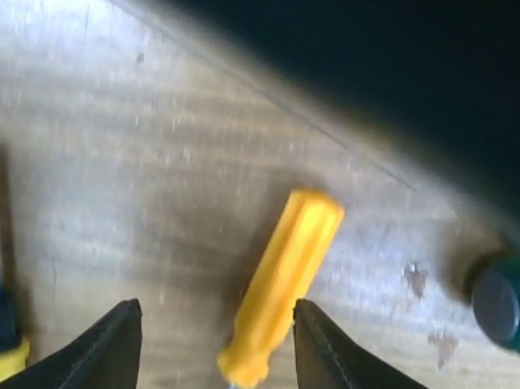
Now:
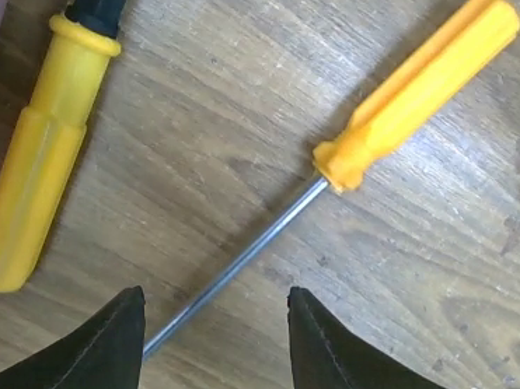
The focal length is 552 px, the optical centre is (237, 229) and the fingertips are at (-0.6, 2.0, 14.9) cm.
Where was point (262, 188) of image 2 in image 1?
out of view
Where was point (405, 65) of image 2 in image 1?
[258, 272]
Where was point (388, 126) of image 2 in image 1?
[263, 331]
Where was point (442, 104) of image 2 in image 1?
[308, 285]
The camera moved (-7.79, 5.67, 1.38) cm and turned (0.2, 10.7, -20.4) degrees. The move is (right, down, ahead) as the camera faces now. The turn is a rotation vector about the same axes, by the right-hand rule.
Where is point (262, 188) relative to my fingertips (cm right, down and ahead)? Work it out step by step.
Same point in image 1: out of view, so can't triangulate
Depth ≈ 17.5 cm
Right of the camera = (x - centre x) × depth / focal length = (262 - 237) × 17.5 / 552 = 0.8 cm
Down from the camera = (y - centre y) × depth / focal length = (188 - 229) × 17.5 / 552 = -1.3 cm
From the fingertips = (right, down, depth) - fingertips = (0.8, -1.3, 17.5) - (-0.6, 2.0, 14.9) = (1.4, -3.3, 2.6) cm
Is that point where the fingertips would close? no
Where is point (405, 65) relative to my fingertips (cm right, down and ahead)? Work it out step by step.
Same point in image 1: (258, 272)
Lens distortion: small
Corrected for the turn = (258, 272) rotated by (-0.2, -10.7, 20.4) degrees = (139, 261)
Shift in x = 139 - 405 = -266 px
Pixels from centre = 139 - 237 = -98 px
Depth = (focal length × move right - pixels from centre × move ahead) / shift = (552 × (-7.79) - (-98) × 1.38) / (-266) = (-4300.08 - (-135.24)) / (-266) = -4164.84 / (-266) = 15.7 cm
Right of the camera = (x - centre x) × depth / focal length = (405 - 237) × 15.7 / 552 = 4.8 cm
Down from the camera = (y - centre y) × depth / focal length = (65 - 229) × 15.7 / 552 = -4.7 cm
From the fingertips = (right, down, depth) - fingertips = (4.8, -4.7, 15.7) - (-0.6, 2.0, 14.9) = (5.4, -6.7, 0.8) cm
Is that point where the fingertips would close? no
